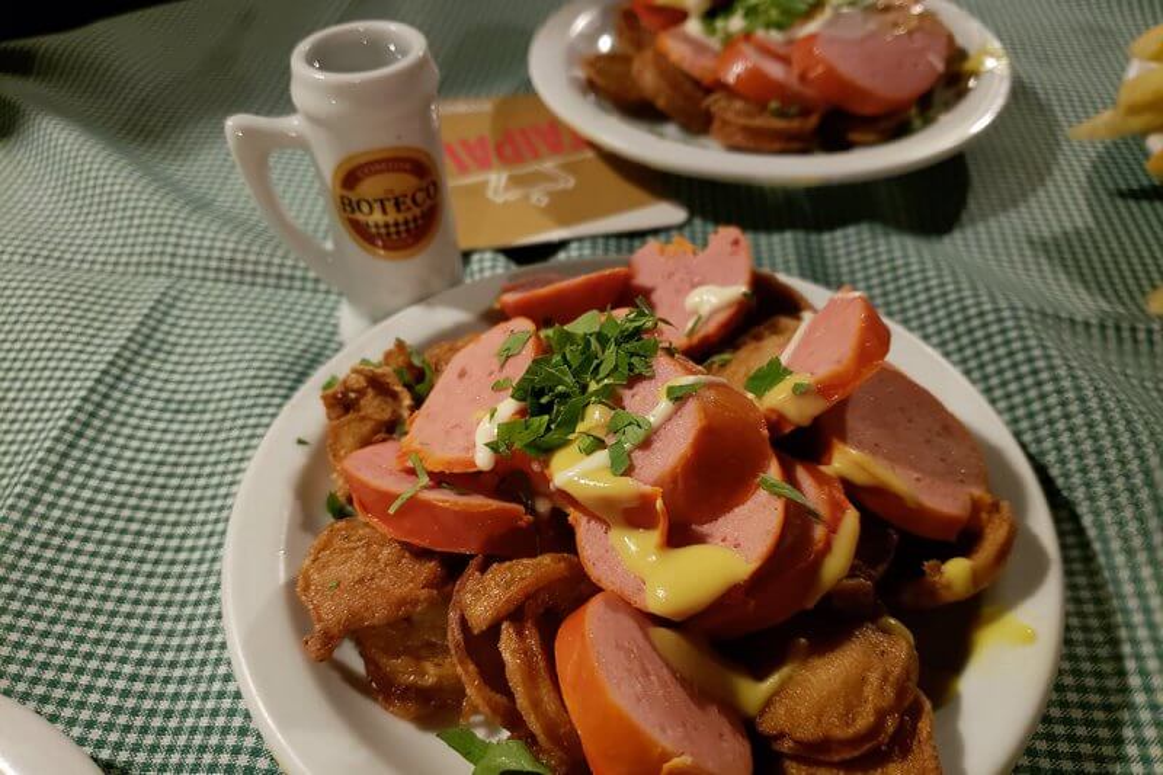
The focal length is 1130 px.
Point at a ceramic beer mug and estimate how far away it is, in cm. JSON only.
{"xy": [362, 165], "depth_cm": 35.4}
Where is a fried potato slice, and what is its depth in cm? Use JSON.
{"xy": [842, 692], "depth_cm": 24.6}
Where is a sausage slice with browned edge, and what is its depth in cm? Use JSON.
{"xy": [721, 531], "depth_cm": 26.2}
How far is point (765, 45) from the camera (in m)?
0.479
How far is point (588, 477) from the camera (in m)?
0.260
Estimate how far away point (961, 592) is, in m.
0.270
